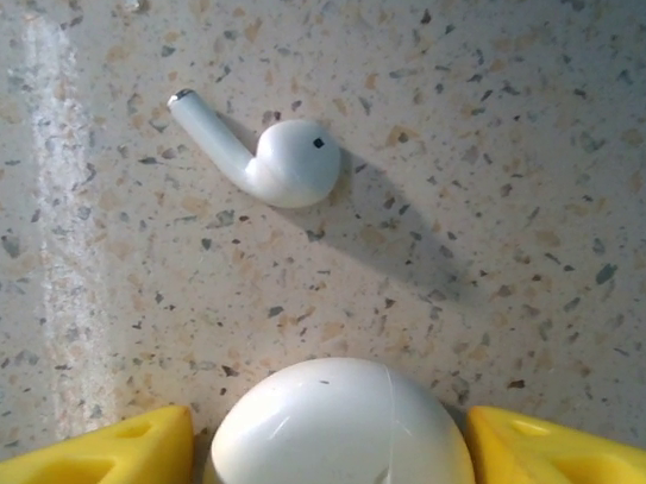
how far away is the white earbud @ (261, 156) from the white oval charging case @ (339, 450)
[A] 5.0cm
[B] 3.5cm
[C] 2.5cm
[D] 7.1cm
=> [A] 5.0cm
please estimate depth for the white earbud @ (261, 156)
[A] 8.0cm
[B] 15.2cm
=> [A] 8.0cm
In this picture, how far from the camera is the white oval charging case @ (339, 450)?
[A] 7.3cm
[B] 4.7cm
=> [A] 7.3cm
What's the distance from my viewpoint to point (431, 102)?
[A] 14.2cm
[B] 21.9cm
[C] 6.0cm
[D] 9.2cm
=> [D] 9.2cm
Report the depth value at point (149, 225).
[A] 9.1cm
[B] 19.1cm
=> [A] 9.1cm
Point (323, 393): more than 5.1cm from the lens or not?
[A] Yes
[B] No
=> [A] Yes
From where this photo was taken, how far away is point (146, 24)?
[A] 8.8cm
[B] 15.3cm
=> [A] 8.8cm
